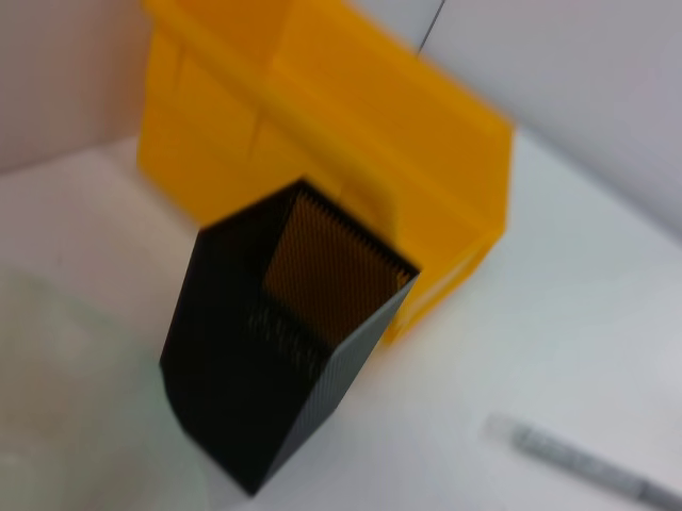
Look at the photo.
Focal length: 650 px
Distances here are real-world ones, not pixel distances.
straight-line distance the spot at (x=488, y=42) to the spot at (x=109, y=297) = 549 mm.
straight-line distance the spot at (x=429, y=48) to the spot at (x=645, y=429) = 502 mm.
straight-line distance the spot at (x=636, y=157) to the spot at (x=247, y=480) = 584 mm.
the spot at (x=247, y=480) camera depth = 300 mm.
depth to the spot at (x=636, y=157) = 704 mm.
the spot at (x=429, y=48) depth (from camera) = 775 mm.
larger camera distance the spot at (x=109, y=297) or the spot at (x=488, y=42) = The spot at (x=488, y=42).
the spot at (x=645, y=429) or the spot at (x=581, y=165) farther away = The spot at (x=581, y=165).
